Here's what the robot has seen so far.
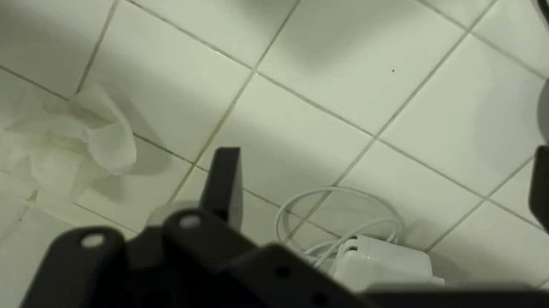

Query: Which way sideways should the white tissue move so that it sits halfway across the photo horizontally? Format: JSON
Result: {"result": "right"}
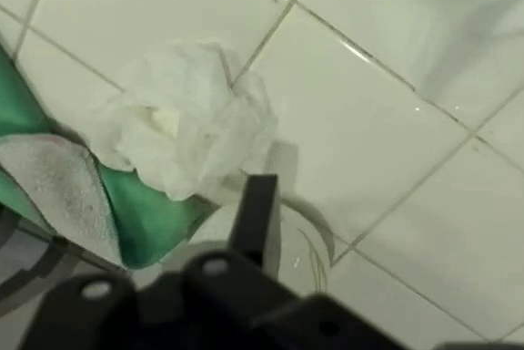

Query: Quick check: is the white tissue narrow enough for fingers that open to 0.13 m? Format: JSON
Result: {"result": true}
